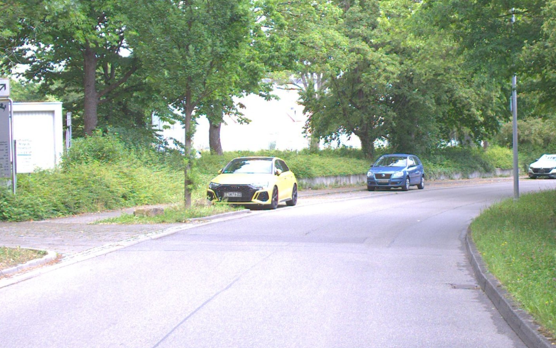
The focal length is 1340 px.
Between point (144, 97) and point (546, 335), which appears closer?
point (546, 335)

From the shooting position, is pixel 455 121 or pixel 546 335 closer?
pixel 546 335

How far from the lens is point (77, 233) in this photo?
83.9 feet

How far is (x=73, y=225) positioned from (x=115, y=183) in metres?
7.60

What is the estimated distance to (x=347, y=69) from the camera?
183ft

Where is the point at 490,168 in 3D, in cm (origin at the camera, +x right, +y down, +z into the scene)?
(1146, -30, 7221)

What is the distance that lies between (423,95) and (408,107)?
2.21m

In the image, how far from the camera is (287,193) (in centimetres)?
3646

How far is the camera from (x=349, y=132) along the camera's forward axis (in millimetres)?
73027

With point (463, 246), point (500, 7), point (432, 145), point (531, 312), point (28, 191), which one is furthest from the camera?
point (432, 145)

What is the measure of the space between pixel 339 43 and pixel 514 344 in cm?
4149

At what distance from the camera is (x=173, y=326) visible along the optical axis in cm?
1214

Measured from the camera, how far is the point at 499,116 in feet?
247

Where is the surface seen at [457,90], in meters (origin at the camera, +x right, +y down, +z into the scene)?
(8.22, -3.78, 61.46)

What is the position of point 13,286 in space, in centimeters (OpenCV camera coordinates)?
(-305, 128, 1558)

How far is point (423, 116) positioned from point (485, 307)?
51.5 metres

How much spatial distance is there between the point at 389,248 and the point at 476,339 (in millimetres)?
11097

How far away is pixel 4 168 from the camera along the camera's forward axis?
99.8 ft

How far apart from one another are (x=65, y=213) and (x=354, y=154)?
38463 millimetres

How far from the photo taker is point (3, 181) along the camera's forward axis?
99.5 ft

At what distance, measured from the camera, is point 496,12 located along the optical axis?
25.0 m

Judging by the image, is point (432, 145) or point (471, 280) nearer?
point (471, 280)

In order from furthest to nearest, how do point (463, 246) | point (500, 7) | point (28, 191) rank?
point (28, 191)
point (500, 7)
point (463, 246)
